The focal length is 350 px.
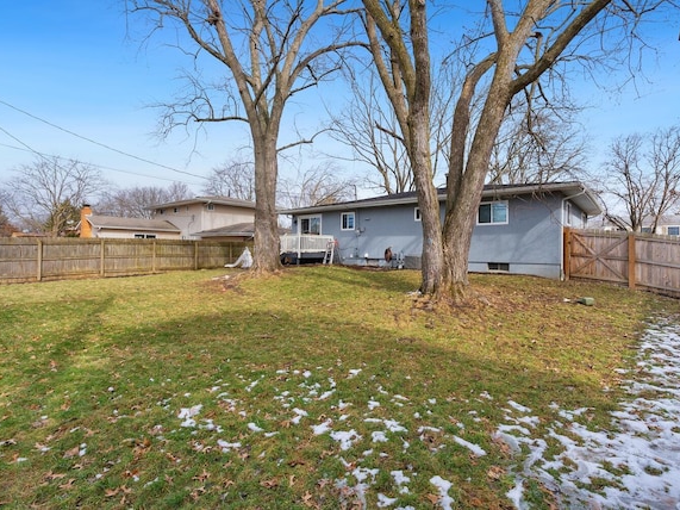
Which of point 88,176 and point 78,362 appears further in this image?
point 88,176

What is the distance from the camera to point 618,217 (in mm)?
24382

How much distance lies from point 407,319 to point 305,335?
1.89 metres

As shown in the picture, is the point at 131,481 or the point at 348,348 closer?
the point at 131,481

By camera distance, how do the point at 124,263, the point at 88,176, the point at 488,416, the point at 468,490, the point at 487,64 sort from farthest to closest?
the point at 88,176 > the point at 124,263 > the point at 487,64 > the point at 488,416 > the point at 468,490

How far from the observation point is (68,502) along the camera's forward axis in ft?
7.22

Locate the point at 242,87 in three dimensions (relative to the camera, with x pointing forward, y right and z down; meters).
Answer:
(11.35, -3.11, -5.36)

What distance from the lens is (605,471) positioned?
7.59 ft

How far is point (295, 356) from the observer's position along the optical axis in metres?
4.68

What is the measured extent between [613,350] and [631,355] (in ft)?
0.73

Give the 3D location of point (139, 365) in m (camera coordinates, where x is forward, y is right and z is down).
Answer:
(4.52, -2.51, 1.39)

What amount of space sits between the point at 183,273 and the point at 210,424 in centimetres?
1316

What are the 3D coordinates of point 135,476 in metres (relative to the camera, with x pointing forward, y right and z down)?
(2.43, -1.38, 1.49)

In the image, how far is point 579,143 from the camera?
54.2 ft

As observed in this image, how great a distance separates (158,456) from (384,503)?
1683 mm

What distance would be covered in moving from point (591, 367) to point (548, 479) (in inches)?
107

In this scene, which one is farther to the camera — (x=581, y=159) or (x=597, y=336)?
(x=581, y=159)

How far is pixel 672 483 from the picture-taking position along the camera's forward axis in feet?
7.20

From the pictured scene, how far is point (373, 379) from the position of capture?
153 inches

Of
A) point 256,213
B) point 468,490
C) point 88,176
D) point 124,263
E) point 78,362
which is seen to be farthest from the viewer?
point 88,176

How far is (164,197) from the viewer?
5528cm

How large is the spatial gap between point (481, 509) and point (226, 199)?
26475 mm

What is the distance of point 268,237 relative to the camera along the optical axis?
1135 centimetres
